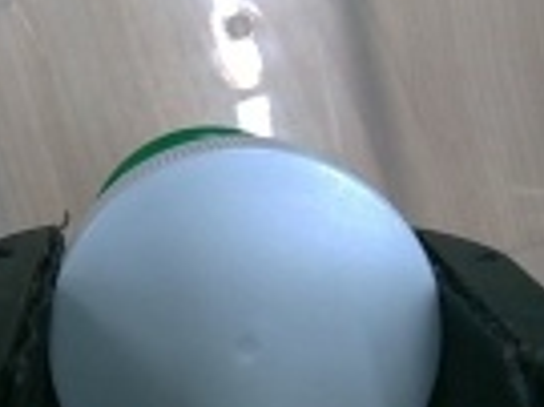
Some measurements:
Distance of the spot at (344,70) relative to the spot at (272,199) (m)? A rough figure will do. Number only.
0.15

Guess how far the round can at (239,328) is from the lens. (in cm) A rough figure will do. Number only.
8

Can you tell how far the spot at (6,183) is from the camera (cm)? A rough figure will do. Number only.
21

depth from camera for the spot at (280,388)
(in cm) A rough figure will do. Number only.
8

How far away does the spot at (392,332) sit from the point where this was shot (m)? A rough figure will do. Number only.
0.09

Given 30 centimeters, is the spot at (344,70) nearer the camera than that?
Yes.

